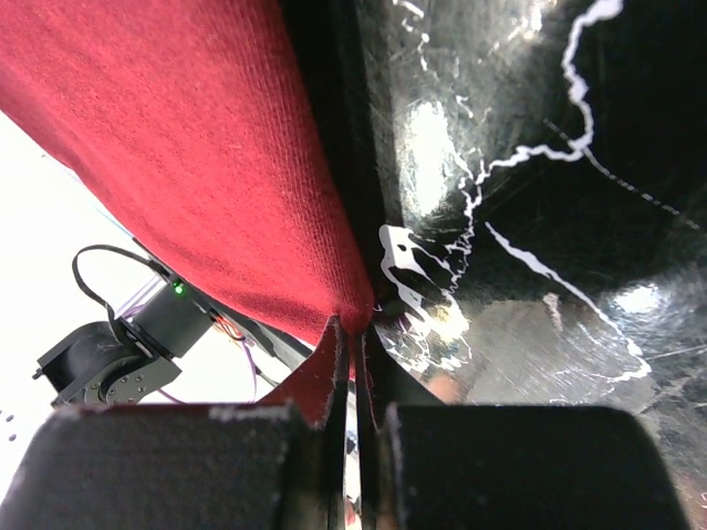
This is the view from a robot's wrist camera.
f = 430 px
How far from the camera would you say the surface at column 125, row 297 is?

74.7 centimeters

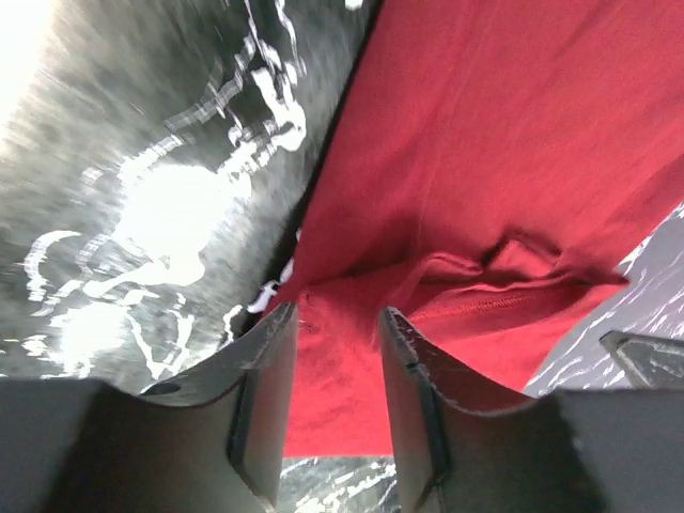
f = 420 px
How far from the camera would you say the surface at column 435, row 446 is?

6.1 centimeters

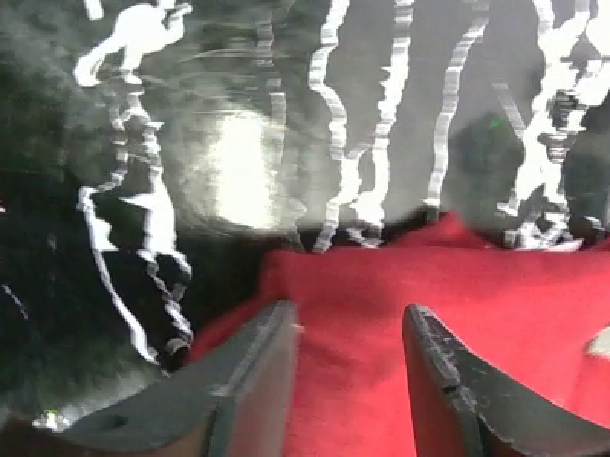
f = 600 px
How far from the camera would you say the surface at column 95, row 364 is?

13.0 centimeters

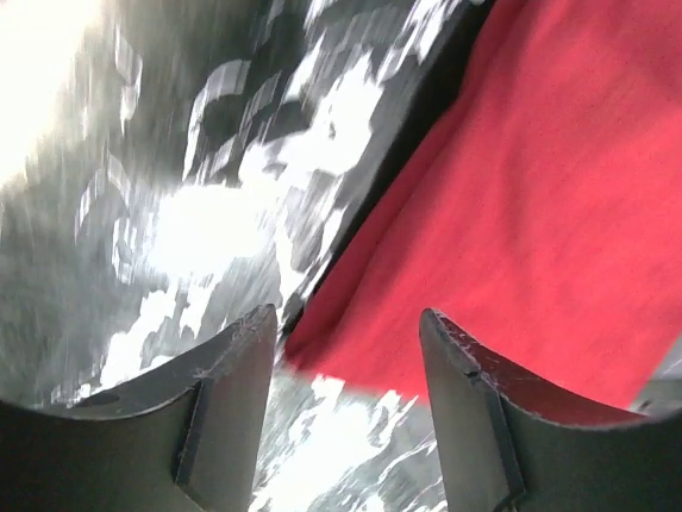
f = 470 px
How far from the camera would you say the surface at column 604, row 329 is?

26.8 centimeters

